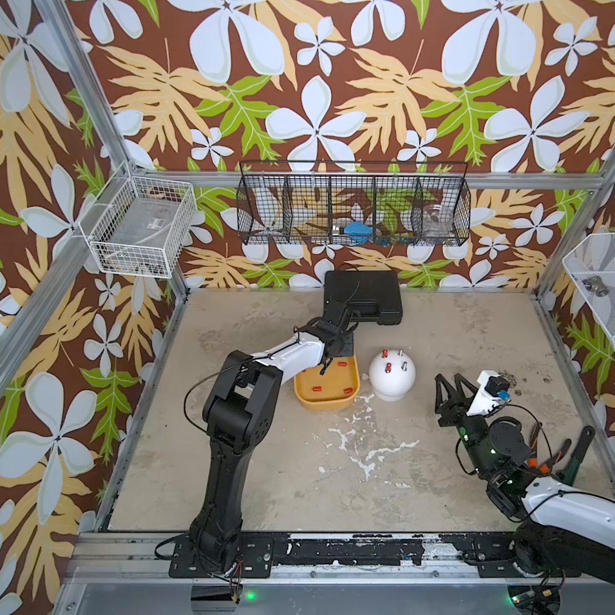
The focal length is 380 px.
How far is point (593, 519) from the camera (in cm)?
51.0
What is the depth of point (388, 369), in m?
0.904
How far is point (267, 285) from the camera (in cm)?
126.1
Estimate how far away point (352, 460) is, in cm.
88.3
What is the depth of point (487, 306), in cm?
120.8
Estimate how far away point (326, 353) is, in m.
0.768
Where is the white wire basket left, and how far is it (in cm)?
(150, 236), 83.4 cm
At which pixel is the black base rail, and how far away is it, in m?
(256, 555), 0.755 m
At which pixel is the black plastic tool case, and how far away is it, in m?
(347, 294), 1.158 m
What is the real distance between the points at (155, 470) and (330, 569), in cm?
45.7
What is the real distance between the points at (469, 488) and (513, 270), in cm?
71.2
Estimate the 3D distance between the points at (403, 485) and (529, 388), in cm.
44.2
